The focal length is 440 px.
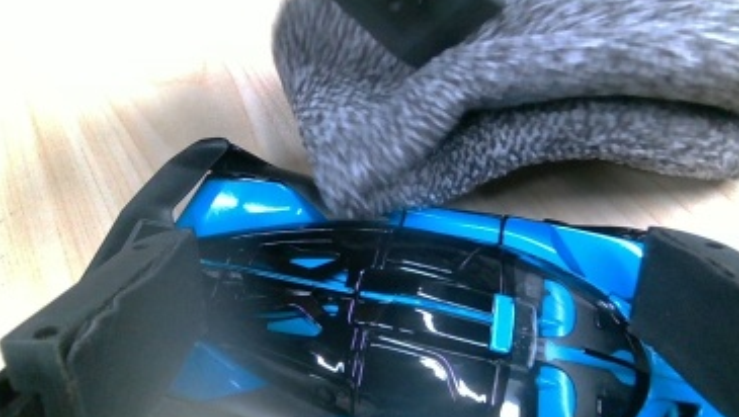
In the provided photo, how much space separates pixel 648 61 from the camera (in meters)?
0.100

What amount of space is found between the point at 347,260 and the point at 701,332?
6.4cm

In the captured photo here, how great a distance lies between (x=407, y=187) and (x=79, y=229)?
0.361ft

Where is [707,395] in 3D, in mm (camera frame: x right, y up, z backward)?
(52, -29, -65)

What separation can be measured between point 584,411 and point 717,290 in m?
0.036

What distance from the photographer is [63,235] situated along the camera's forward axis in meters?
0.144

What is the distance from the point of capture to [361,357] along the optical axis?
0.084m

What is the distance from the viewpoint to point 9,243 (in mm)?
144

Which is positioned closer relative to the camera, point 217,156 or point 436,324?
point 436,324

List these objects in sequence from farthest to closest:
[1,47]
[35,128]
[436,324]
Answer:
[1,47], [35,128], [436,324]

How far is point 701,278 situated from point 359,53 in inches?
3.47

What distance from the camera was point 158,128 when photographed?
0.545ft

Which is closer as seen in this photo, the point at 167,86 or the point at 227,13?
the point at 167,86

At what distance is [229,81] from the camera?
0.176m

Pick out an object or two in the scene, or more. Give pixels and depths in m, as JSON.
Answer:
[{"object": "blue toy car", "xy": [405, 330], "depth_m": 0.084}]

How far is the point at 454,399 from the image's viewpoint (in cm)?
8.1

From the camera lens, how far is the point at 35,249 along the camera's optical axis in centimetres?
14.2

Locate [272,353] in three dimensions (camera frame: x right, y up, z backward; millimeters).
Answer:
(-20, -30, -90)
